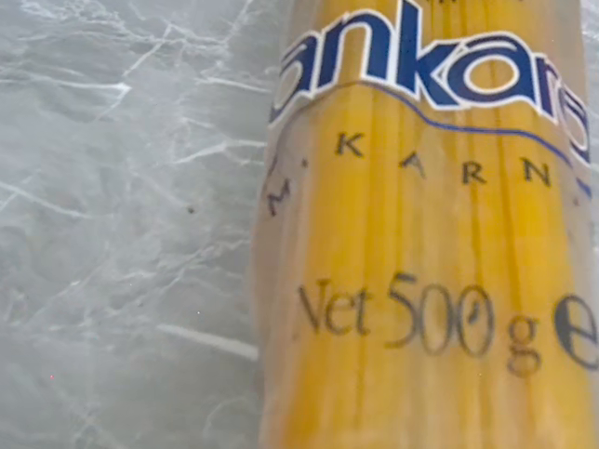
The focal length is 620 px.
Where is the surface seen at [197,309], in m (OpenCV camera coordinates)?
(-0.023, 0.018, 0.164)

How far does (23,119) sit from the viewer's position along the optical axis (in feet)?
0.627

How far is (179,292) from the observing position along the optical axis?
0.167m

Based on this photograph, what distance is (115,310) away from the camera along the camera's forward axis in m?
0.168

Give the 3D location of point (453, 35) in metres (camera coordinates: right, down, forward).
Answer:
(0.028, -0.032, 0.107)

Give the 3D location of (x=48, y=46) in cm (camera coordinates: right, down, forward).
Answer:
(-7.0, -5.0, 19.9)

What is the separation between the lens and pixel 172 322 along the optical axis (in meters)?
0.164

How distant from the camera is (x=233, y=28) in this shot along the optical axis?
19.2 centimetres

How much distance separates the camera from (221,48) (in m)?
0.190

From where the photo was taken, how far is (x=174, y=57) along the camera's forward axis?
0.192 metres

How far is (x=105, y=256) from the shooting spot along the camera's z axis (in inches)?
6.81

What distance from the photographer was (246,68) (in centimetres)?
18.7
